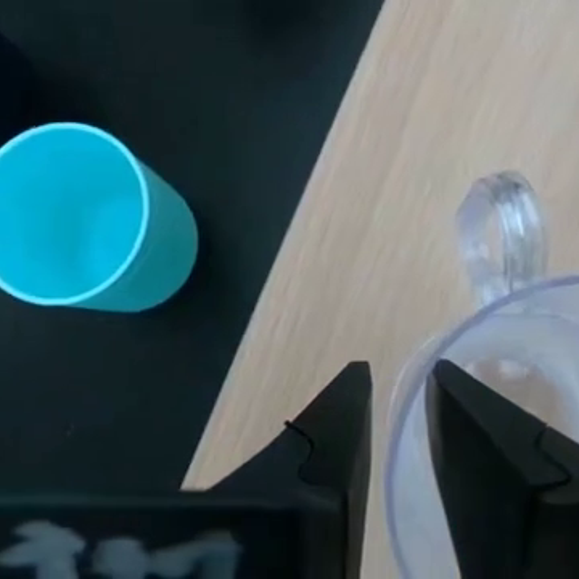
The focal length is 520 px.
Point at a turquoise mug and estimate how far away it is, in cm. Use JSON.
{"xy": [81, 222], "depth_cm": 30.8}
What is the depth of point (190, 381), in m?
0.318
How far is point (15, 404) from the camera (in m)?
0.320
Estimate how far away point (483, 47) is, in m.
0.191
